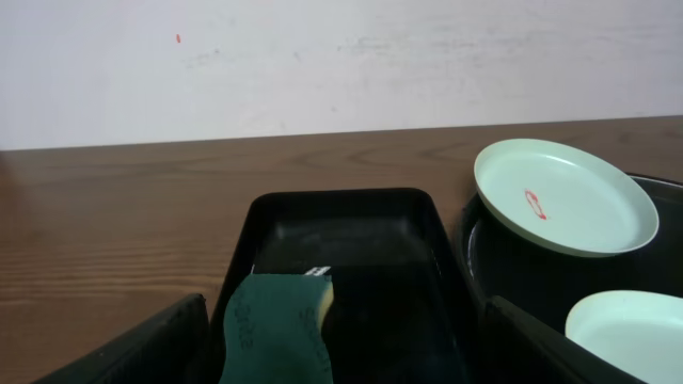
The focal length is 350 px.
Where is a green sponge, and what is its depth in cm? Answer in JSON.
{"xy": [279, 305], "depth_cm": 24.8}
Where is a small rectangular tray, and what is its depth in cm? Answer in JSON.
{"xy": [399, 325], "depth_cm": 27.2}
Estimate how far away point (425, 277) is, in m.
0.315
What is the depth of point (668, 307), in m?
0.263
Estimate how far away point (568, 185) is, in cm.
40.3
